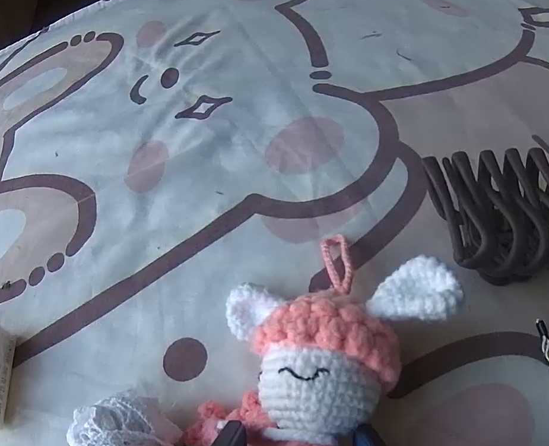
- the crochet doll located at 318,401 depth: 13 cm
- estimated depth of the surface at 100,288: 22 cm
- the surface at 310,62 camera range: 31 cm
